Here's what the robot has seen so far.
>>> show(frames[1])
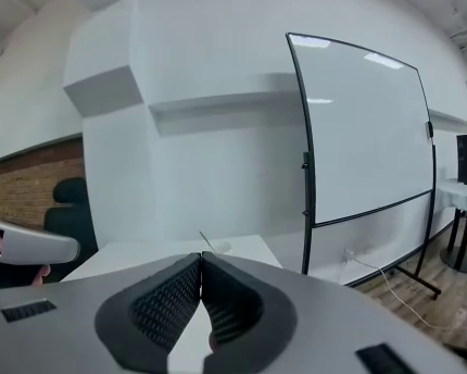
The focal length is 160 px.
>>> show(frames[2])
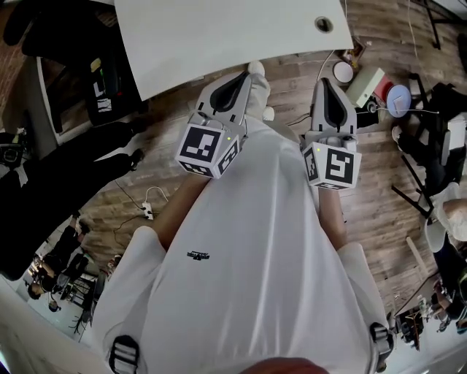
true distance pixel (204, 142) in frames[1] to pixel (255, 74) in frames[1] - 463 mm
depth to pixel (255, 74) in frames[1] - 754 mm
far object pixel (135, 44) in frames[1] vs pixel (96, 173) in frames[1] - Pixel (96, 173) in frames[1]
